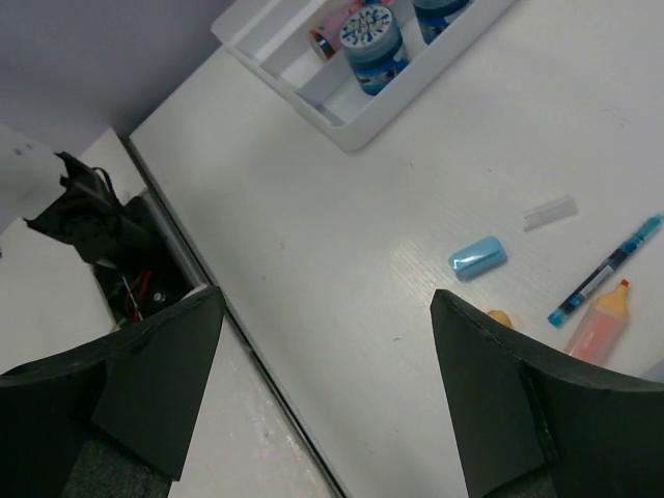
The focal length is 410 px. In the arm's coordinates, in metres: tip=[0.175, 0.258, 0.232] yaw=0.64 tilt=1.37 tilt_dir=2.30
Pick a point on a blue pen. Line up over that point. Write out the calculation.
Blue pen: pixel (628, 248)
Going straight down, the gripper lands at: (444, 383)
Offset right in the picture ≈ 0.149 m
Offset up in the picture ≈ 0.088 m
Picture right, in the arm's axes = (cos(yaw), sin(yaw)) = (cos(0.64), sin(0.64)) = (0.802, 0.597)
Picture up, in the arm's axes = (-sin(yaw), cos(yaw)) = (-0.597, 0.802)
Move = offset right × picture right + offset up × picture up = 0.149 × (0.802, 0.597) + 0.088 × (-0.597, 0.802) = (0.067, 0.160) m
Goal = tip + move = (0.175, 0.258) + (0.067, 0.160) = (0.242, 0.418) m
Distance to move = √(0.067² + 0.160²) = 0.173 m
Lined up before moving (within 0.02 m)? 0.173 ≥ 0.02, so no
